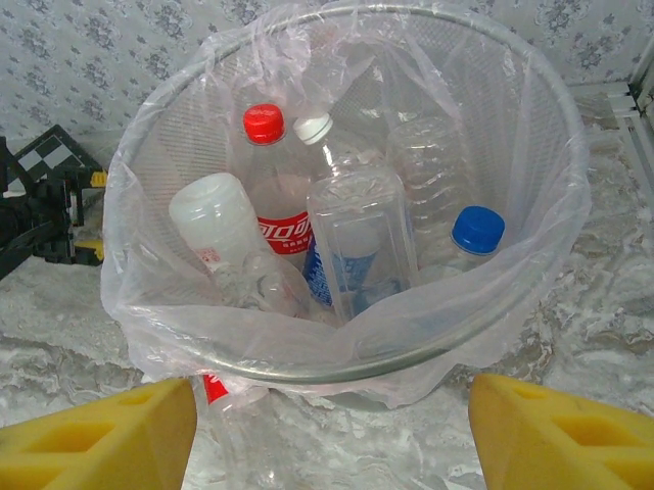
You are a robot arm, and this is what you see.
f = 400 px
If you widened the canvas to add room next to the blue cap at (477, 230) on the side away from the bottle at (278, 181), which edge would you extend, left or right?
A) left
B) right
B) right
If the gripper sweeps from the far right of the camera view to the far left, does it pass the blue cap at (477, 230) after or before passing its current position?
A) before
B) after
A) before
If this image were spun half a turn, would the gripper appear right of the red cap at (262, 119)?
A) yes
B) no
B) no
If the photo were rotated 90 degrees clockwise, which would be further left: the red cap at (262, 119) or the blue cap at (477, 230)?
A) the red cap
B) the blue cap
B) the blue cap
